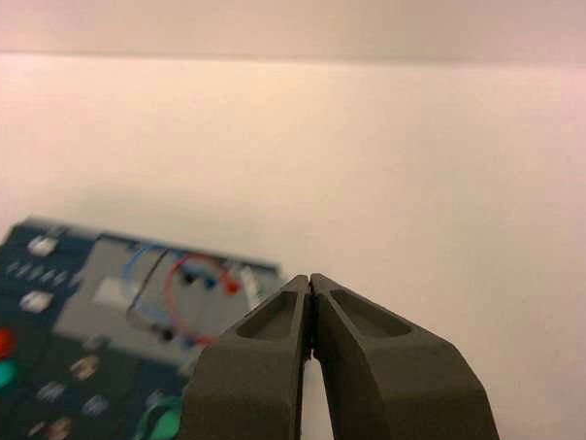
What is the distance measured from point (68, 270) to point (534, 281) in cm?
49.6

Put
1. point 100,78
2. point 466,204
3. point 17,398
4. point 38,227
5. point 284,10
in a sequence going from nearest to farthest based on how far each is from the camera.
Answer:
1. point 17,398
2. point 38,227
3. point 466,204
4. point 284,10
5. point 100,78

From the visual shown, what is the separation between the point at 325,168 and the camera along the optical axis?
55.2cm

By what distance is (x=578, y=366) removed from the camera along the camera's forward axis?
0.408 meters

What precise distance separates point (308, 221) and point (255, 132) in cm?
16.6

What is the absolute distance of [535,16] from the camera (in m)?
0.537

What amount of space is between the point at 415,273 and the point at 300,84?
336 millimetres

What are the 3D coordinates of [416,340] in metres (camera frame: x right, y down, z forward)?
(0.026, 0.025, 0.087)

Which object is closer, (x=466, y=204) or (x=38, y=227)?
(x=38, y=227)

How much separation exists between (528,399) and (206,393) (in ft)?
1.419

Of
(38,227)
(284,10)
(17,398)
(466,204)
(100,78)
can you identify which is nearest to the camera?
(17,398)

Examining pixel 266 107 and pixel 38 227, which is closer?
pixel 38 227

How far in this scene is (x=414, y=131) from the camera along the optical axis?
564mm

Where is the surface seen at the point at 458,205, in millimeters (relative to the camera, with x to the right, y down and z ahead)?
(202, -18, 505)

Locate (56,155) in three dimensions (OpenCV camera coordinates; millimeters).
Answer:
(-357, -97, 615)

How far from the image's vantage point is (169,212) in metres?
0.546

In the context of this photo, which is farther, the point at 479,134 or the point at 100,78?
the point at 100,78

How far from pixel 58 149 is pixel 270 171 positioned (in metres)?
0.335

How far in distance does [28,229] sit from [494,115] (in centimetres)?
59.9

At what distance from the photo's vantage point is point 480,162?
53.0 centimetres

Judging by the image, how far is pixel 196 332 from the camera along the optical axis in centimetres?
37.8

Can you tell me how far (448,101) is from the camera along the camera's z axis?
582 mm

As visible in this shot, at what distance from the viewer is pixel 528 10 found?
531 mm
